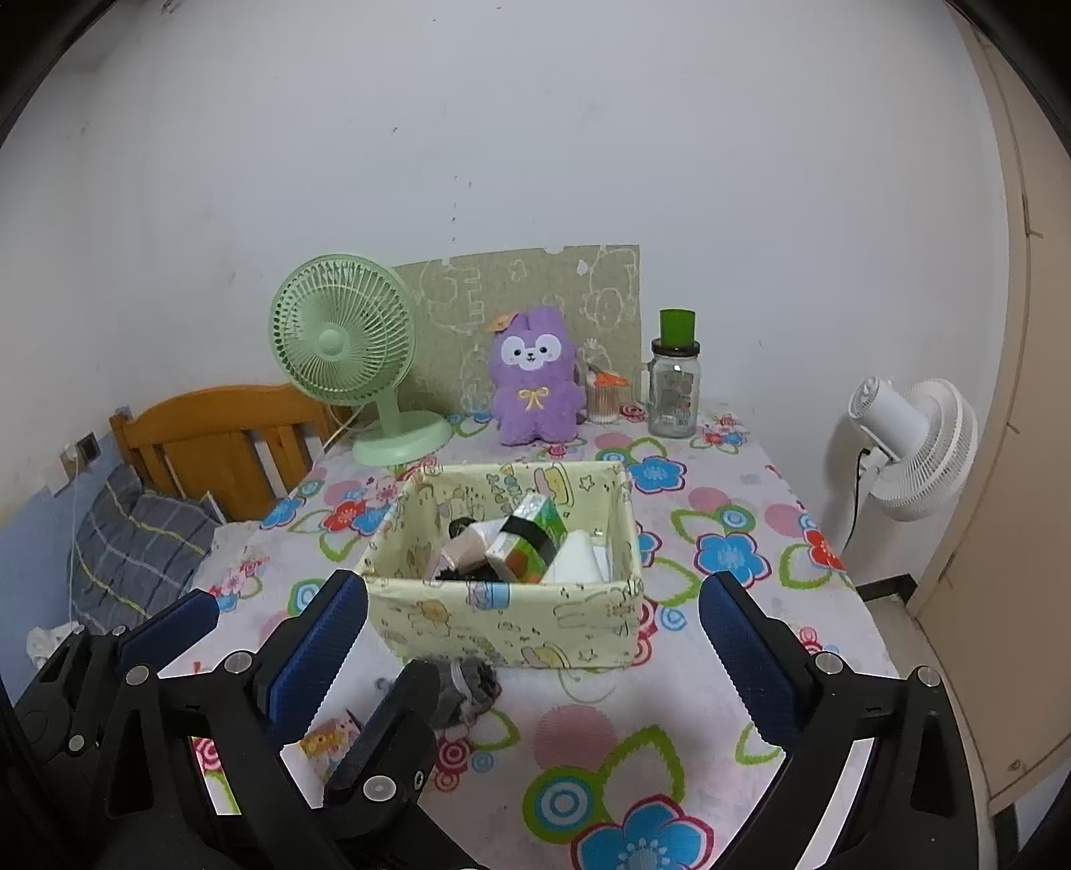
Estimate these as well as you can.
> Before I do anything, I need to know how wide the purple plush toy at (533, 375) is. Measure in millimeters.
137 millimeters
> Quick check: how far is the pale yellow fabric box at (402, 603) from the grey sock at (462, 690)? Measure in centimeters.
7.2 centimeters
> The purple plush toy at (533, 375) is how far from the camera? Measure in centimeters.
59.4 centimeters
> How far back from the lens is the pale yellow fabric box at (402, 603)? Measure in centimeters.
25.4 centimeters
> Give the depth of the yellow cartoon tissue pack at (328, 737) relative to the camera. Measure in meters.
0.231 meters
